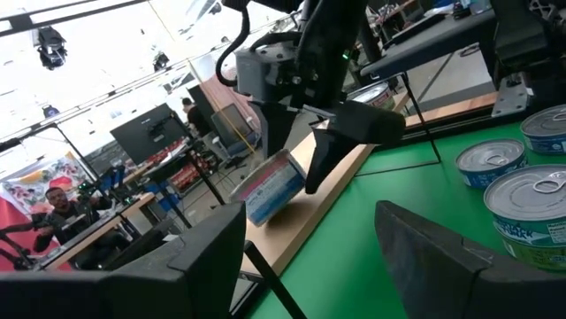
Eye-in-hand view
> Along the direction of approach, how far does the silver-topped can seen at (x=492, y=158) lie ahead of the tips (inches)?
About 11.3 in
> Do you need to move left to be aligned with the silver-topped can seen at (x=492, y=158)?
No
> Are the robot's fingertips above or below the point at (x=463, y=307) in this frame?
Above
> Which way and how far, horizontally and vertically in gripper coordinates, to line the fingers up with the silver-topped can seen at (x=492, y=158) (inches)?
Right 11.1 in, down 3.0 in
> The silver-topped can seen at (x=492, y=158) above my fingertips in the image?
Yes
